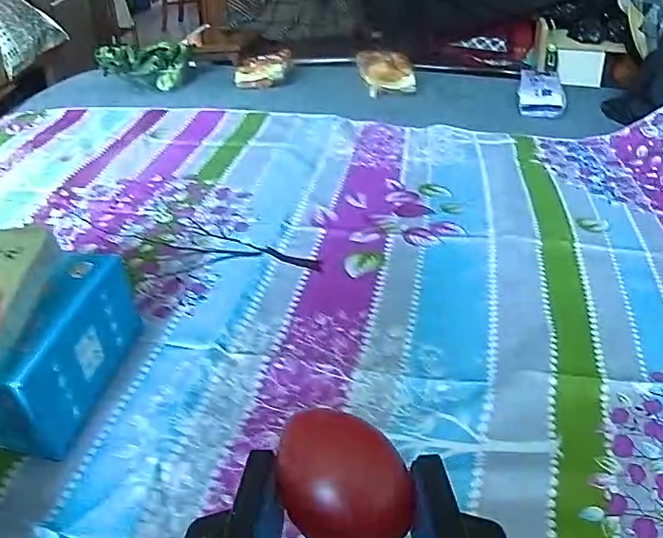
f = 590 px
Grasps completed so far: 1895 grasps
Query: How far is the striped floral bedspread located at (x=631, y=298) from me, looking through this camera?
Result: 55.5 cm
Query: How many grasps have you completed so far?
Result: 1895 grasps
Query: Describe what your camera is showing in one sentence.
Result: A gripper holds a smooth red, rounded object above a colourful striped and floral cloth, with a blue box on the left and leafy greens and bread-like items in the background.
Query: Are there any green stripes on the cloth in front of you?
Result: Yes, the cloth has green stripes.
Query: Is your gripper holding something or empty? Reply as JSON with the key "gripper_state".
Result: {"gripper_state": "holding something"}
